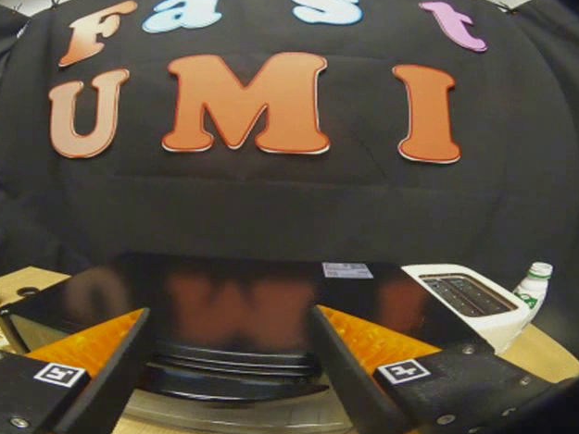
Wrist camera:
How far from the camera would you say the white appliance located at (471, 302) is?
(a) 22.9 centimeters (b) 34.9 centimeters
(b) 34.9 centimeters
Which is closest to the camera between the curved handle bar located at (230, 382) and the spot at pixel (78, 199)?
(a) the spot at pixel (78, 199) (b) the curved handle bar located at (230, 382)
(b) the curved handle bar located at (230, 382)
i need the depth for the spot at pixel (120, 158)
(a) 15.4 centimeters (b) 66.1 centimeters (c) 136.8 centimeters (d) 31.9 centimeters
(b) 66.1 centimeters
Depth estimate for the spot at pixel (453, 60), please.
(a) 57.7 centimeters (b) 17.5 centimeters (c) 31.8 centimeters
(a) 57.7 centimeters
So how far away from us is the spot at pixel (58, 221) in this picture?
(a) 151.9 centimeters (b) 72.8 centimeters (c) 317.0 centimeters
(b) 72.8 centimeters
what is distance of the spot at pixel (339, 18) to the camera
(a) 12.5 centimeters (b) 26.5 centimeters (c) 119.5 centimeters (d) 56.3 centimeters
(d) 56.3 centimeters
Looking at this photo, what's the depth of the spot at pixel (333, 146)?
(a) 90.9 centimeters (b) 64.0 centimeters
(b) 64.0 centimeters
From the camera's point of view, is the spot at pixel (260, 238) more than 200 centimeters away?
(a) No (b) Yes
(a) No
